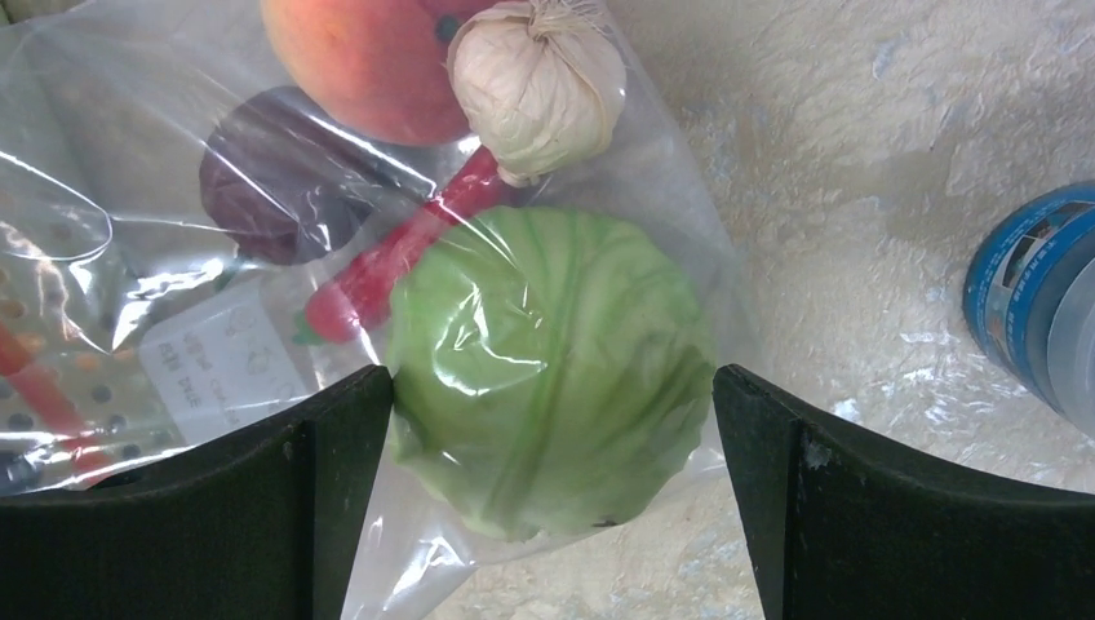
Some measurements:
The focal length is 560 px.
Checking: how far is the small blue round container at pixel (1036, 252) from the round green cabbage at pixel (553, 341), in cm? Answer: 12.5 centimeters.
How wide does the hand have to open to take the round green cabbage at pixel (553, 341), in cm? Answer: 8.5 centimeters.
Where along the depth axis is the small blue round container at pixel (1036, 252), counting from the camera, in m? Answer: 0.140 meters.
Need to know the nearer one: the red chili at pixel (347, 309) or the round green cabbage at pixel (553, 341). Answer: The round green cabbage.
